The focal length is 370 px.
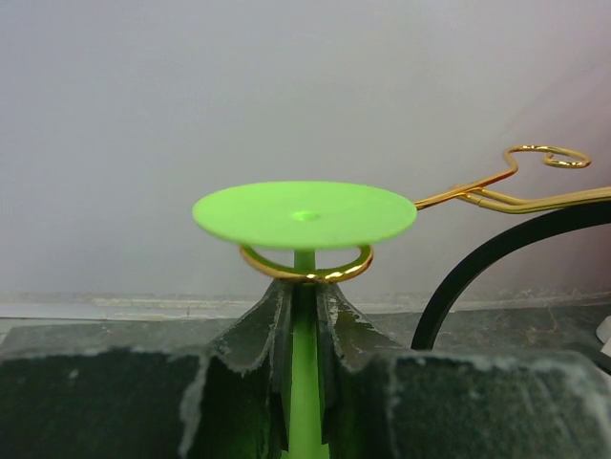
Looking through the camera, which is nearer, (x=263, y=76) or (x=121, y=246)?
(x=263, y=76)

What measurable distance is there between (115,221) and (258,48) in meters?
0.223

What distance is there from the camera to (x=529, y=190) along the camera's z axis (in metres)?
0.446

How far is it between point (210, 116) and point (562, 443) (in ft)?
1.178

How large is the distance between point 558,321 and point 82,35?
646mm

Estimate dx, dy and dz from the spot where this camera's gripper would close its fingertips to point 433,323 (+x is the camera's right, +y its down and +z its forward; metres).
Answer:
(0.062, 0.027, 0.030)

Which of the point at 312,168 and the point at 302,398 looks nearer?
the point at 302,398

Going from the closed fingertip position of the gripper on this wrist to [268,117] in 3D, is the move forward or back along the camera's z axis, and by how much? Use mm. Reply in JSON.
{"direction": "forward", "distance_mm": 207}

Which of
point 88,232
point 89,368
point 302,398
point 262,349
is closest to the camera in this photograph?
point 89,368

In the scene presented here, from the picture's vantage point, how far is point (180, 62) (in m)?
0.324

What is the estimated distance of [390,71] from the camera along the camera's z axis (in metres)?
0.354

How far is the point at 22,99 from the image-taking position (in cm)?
31.8

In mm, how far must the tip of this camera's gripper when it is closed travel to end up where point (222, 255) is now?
284

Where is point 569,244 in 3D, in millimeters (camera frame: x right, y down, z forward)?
(353, 21, 504)

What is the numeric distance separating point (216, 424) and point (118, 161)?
0.369 metres

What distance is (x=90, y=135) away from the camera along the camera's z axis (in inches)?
13.35

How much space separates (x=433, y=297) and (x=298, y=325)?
8.4 cm

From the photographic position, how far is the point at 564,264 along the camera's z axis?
0.520m

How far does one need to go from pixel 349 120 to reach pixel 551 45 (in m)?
0.217

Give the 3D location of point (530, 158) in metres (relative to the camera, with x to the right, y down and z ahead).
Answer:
(0.252, -0.081, 0.425)

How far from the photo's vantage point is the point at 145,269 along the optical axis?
410mm

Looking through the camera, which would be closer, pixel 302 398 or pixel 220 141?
pixel 302 398

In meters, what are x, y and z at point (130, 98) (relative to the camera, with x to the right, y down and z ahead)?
(-0.162, -0.116, 0.330)

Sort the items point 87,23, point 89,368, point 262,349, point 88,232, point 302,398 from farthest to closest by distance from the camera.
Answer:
1. point 88,232
2. point 87,23
3. point 302,398
4. point 262,349
5. point 89,368

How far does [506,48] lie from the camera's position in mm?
363

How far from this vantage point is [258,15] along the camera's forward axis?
31.6 cm

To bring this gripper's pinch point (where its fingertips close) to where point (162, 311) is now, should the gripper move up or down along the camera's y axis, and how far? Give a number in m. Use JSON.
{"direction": "down", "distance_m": 0.075}
